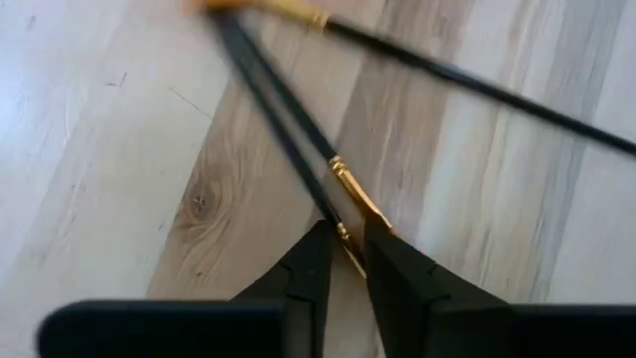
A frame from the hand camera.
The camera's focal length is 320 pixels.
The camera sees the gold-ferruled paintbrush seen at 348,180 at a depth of 10 cm.
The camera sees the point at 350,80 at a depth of 11 cm.
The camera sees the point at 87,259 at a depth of 10 cm.
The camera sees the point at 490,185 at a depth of 10 cm.
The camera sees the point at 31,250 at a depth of 10 cm.
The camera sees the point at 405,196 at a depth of 10 cm.
